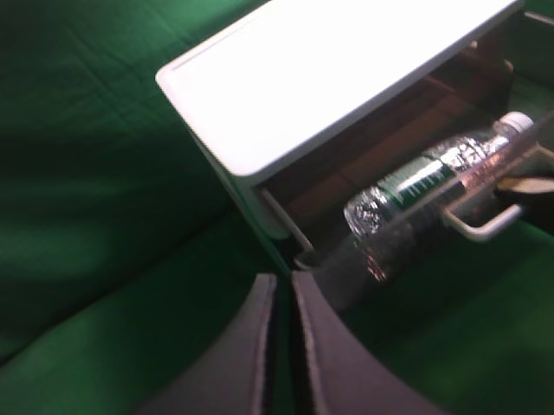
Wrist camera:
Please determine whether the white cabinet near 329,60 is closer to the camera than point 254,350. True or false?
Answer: false
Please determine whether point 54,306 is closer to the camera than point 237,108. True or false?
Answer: false
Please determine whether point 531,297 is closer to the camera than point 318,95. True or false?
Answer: false
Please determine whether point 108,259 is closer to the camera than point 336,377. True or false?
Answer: false
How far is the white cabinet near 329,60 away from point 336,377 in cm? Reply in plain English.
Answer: approx 39.6 centimetres
